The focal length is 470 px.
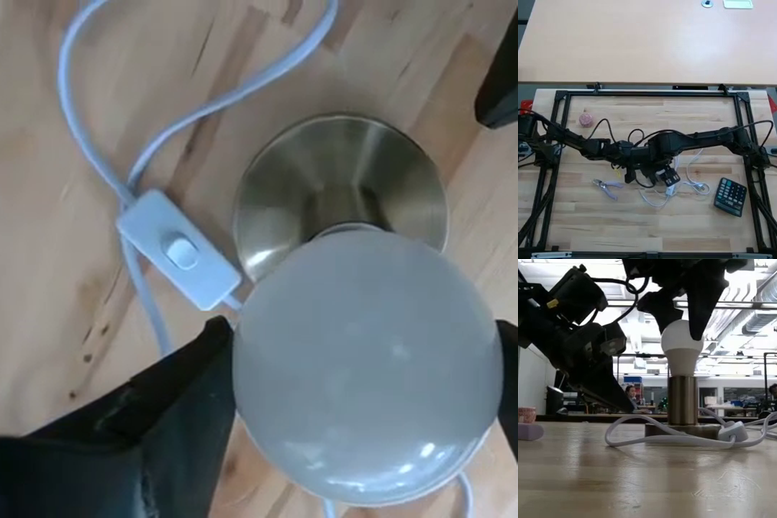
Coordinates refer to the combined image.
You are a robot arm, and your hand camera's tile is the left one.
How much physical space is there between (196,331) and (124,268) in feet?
0.16

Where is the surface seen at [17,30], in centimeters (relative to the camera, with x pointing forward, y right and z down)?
(21.8, -10.5, -10.0)

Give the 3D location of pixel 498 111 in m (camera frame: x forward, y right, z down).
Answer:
(0.158, 0.086, -0.053)

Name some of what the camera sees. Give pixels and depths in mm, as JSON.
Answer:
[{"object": "inline switch", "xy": [180, 251], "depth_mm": 218}]

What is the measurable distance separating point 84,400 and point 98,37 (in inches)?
7.67

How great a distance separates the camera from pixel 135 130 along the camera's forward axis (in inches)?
8.90

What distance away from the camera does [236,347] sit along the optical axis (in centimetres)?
9.7

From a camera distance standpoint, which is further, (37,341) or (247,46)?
(37,341)

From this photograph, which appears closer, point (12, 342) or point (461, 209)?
point (461, 209)

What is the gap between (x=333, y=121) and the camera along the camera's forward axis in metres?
0.20

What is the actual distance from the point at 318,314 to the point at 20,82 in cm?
20.3

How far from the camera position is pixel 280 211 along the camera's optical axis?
21.6 cm

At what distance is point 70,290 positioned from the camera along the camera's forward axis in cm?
25.9

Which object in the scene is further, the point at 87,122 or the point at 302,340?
the point at 87,122

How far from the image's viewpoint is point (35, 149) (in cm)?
23.6

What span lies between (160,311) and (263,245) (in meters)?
0.07

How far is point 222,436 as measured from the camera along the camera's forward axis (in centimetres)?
9.3

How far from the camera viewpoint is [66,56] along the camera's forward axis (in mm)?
217
